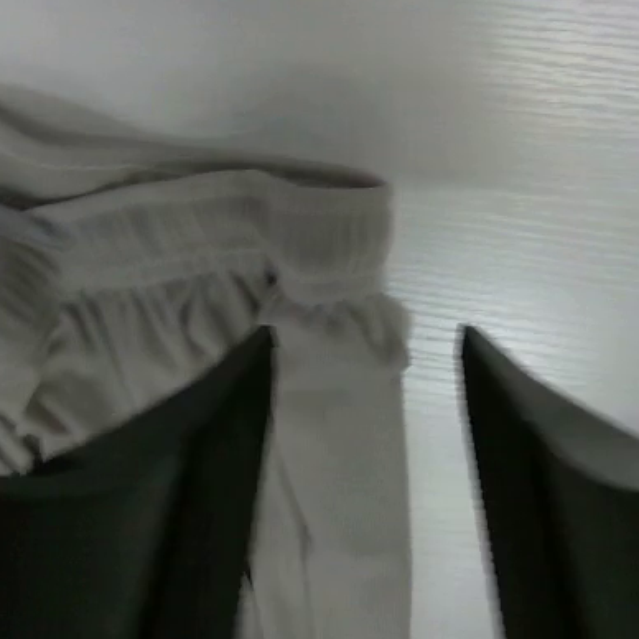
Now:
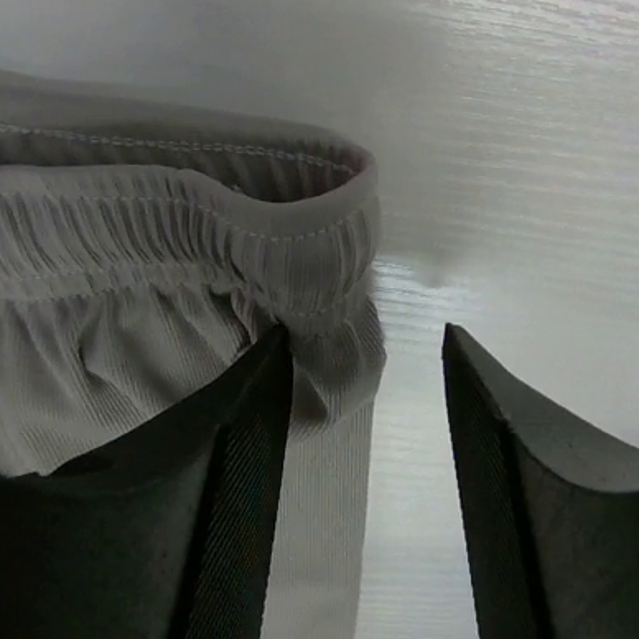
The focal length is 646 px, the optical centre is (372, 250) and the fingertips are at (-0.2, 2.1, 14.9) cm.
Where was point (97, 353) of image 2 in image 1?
[195, 324]
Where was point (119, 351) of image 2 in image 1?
[210, 322]
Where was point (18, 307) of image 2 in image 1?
[139, 291]
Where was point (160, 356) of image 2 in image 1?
[238, 325]
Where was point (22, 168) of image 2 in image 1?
[143, 185]
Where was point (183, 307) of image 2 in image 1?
[252, 285]
